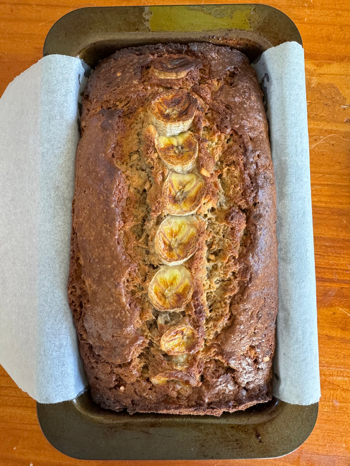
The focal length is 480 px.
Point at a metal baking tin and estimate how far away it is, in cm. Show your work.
Location: (151, 428)
Edges: (167, 7), (174, 457)
Apparent size = sqrt((174 - 167)^2 + (457 - 7)^2) = 450 px
True size: about 26.6 cm
Distance from the camera = focal length * true size / apparent size = 480 * 26.6 / 450 = 28.4 cm
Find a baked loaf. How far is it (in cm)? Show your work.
Location: (174, 233)
Edges: (171, 46), (177, 412)
Apparent size = sqrt((177 - 171)^2 + (412 - 46)^2) = 366 px
True size: about 20.8 cm
Distance from the camera = focal length * true size / apparent size = 480 * 20.8 / 366 = 27.3 cm
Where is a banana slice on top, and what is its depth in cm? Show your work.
Location: (176, 239)
Edges: (164, 263), (188, 215)
Apparent size = sqrt((188 - 164)^2 + (263 - 215)^2) = 54 px
True size: about 2.9 cm
Distance from the camera = focal length * true size / apparent size = 480 * 2.9 / 54 = 25.8 cm
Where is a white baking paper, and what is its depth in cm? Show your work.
Location: (292, 223)
Edges: (284, 45), (301, 402)
Apparent size = sqrt((301 - 284)^2 + (402 - 45)^2) = 357 px
True size: about 21.9 cm
Distance from the camera = focal length * true size / apparent size = 480 * 21.9 / 357 = 29.4 cm
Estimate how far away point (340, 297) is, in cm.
34.5
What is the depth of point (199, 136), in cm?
26.9
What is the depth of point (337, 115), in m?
0.345
